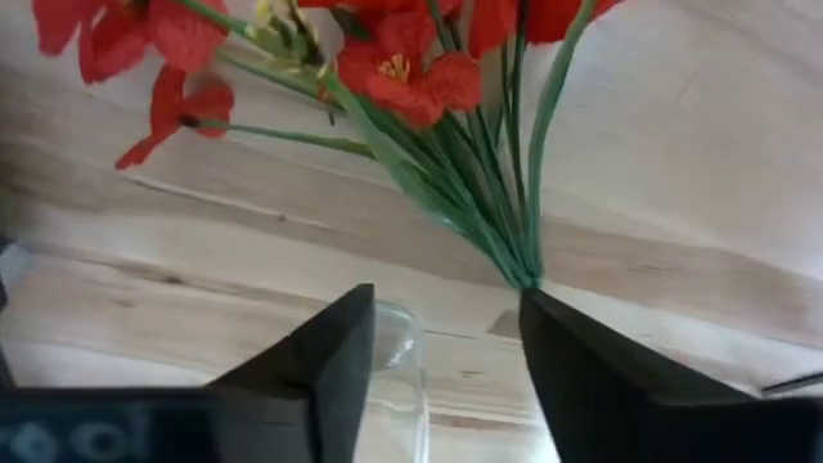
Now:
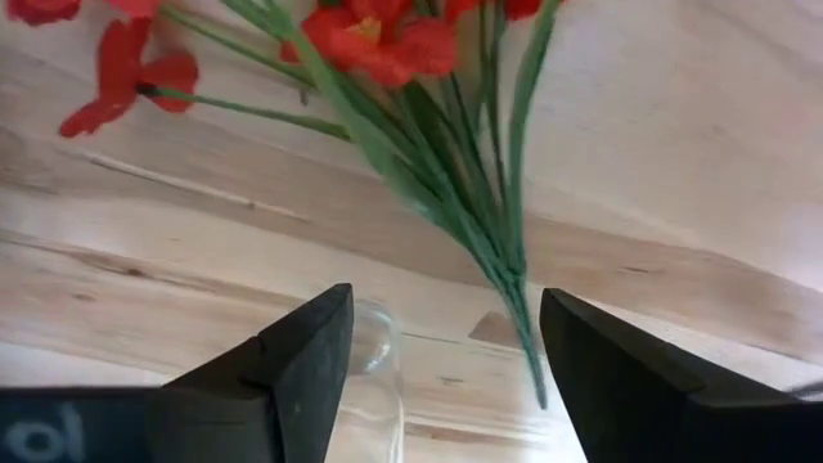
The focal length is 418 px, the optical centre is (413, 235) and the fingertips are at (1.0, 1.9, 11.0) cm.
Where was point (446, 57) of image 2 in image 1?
[472, 93]
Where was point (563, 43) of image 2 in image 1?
[582, 64]
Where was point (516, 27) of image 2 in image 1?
[536, 51]
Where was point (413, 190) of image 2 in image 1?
[435, 202]
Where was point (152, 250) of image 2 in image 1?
[188, 260]
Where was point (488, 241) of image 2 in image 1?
[506, 247]
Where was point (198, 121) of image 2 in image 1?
[233, 143]
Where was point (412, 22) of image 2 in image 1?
[438, 56]
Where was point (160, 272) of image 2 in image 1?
[196, 279]
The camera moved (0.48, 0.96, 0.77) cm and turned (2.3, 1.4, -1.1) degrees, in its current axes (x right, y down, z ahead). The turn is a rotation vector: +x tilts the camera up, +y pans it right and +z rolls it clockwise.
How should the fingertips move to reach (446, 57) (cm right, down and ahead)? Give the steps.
Same point in image 1: (472, 93)
Lens distortion: small
With the camera's turn undone = (472, 93) rotated by (-2.3, -1.4, 1.1) degrees = (463, 113)
Shift in y = 113 - 57 = 56 px
Pixels from centre = 113 - 235 = -122 px
Depth = (focal length · move down - pixels from centre · move ahead) / shift = (418 · 0.96 - (-122) · 0.77) / 56 = (401.28 - (-93.94)) / 56 = 495.22 / 56 = 8.8 cm
Right of the camera = (x - centre x) · depth / focal length = (446 - 413) · 8.8 / 418 = 0.7 cm
Down from the camera = (y - centre y) · depth / focal length = (57 - 235) · 8.8 / 418 = -3.7 cm
From the fingertips = (right, down, depth) - fingertips = (0.7, -3.7, 8.8) - (1.0, 1.9, 11.0) = (-0.3, -5.6, -2.2) cm
Would closing now pinch that exact spot? no
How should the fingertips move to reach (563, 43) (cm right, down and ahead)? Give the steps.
Same point in image 1: (582, 64)
Lens distortion: small
With the camera's turn undone = (582, 64) rotated by (-2.3, -1.4, 1.1) degrees = (571, 88)
Shift in y = 88 - 43 = 45 px
Pixels from centre = 88 - 235 = -147 px
Depth = (focal length · move down - pixels from centre · move ahead) / shift = (418 · 0.96 - (-147) · 0.77) / 45 = (401.28 - (-113.19)) / 45 = 514.47 / 45 = 11.4 cm
Right of the camera = (x - centre x) · depth / focal length = (563 - 413) · 11.4 / 418 = 4.1 cm
Down from the camera = (y - centre y) · depth / focal length = (43 - 235) · 11.4 / 418 = -5.2 cm
From the fingertips = (right, down, depth) - fingertips = (4.1, -5.2, 11.4) - (1.0, 1.9, 11.0) = (3.1, -7.1, 0.4) cm
Would closing now pinch that exact spot? no
